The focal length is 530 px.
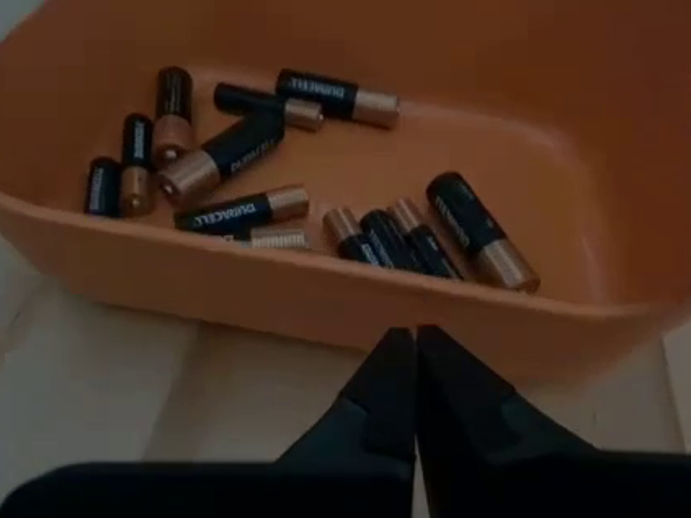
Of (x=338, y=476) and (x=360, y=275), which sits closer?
(x=338, y=476)

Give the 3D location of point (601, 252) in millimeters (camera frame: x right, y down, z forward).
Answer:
(87, -2, 180)

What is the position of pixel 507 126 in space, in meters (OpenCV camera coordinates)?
(0.067, -0.055, 0.221)

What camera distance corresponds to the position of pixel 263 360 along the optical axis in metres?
0.148

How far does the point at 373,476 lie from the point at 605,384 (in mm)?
138

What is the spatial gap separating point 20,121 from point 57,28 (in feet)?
0.118

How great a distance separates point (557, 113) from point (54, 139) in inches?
7.30

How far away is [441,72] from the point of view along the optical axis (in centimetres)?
21.9

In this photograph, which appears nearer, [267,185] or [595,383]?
[595,383]

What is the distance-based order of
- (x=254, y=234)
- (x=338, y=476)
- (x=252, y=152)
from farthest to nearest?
(x=252, y=152)
(x=254, y=234)
(x=338, y=476)

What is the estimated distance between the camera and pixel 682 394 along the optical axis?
151 millimetres

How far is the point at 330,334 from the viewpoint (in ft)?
0.444

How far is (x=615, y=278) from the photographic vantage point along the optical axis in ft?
0.567

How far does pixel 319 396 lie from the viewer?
0.143 m

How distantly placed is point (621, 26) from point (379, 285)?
0.470ft

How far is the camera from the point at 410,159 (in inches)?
8.05

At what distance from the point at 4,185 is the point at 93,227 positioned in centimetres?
6.1

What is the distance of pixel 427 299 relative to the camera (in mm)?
109

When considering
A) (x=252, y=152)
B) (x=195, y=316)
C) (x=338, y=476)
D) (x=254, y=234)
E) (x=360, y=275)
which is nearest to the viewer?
(x=338, y=476)

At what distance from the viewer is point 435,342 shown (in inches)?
3.80

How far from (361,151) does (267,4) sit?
72mm

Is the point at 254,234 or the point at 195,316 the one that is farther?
the point at 254,234

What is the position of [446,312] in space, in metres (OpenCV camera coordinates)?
(0.021, 0.011, 0.113)
